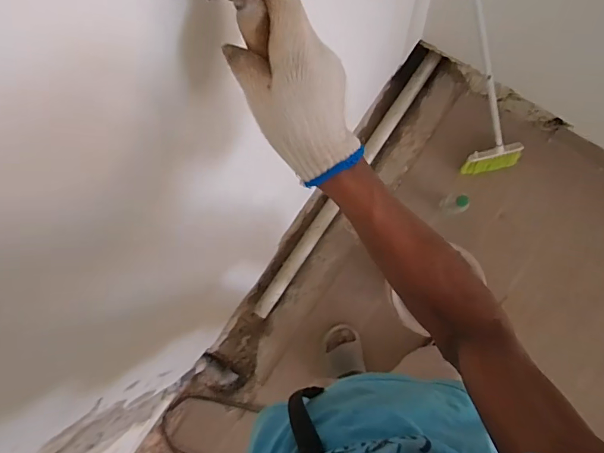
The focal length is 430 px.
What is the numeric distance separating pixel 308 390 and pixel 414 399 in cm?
13.4

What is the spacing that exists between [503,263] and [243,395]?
2.831 feet

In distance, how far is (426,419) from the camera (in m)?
0.486

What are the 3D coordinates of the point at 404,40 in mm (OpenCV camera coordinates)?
(257, -465, 1063)

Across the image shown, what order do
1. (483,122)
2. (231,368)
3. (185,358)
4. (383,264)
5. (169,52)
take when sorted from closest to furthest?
(169,52) → (383,264) → (185,358) → (483,122) → (231,368)

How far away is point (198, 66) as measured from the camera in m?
0.414

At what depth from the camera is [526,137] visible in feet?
3.986

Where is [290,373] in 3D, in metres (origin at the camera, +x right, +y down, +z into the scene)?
(-0.034, 0.437, 1.271)

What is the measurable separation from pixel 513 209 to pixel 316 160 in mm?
1114

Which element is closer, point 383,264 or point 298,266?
point 383,264

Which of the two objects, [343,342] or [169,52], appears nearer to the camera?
[169,52]

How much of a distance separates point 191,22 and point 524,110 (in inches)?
43.33

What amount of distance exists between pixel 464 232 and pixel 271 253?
59.3 centimetres

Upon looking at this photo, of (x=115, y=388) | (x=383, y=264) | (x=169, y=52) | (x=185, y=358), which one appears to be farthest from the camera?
(x=185, y=358)

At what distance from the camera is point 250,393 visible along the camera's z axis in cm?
129.5

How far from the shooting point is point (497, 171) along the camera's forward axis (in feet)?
4.110

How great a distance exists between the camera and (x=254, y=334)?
1.360m

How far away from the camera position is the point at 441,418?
0.489 m

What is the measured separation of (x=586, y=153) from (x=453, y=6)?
52.9 cm

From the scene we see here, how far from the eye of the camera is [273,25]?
0.322 metres

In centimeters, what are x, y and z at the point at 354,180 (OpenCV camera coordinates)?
(4.6, -4.0, 37.2)

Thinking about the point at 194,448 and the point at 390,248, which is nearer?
the point at 390,248

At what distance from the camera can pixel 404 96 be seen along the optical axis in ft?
4.377
